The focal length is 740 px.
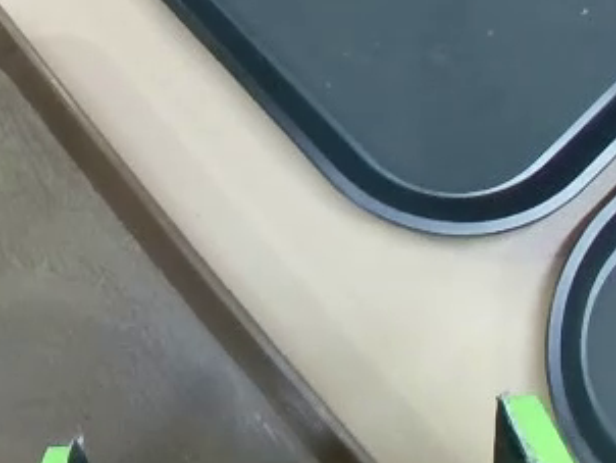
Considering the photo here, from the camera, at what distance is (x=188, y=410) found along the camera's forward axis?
0.805ft

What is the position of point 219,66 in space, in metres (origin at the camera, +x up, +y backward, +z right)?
(0.058, -0.256, -0.031)

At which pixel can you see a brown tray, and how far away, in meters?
(15, 233), 0.258 meters

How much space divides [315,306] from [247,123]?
67 millimetres

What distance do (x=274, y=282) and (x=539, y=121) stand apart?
105mm

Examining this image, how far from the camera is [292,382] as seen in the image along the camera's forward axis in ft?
0.784

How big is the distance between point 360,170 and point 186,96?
0.067 metres

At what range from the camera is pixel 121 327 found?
0.250m

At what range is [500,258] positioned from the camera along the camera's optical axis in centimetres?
23.9

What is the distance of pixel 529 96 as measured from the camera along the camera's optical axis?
0.241 metres

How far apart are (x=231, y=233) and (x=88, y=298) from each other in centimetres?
5.6

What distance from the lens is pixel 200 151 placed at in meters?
0.254

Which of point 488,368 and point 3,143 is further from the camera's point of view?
point 3,143

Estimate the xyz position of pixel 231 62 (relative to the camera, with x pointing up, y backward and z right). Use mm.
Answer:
(59, -250, -26)

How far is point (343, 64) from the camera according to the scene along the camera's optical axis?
0.817ft

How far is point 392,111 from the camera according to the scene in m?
0.246
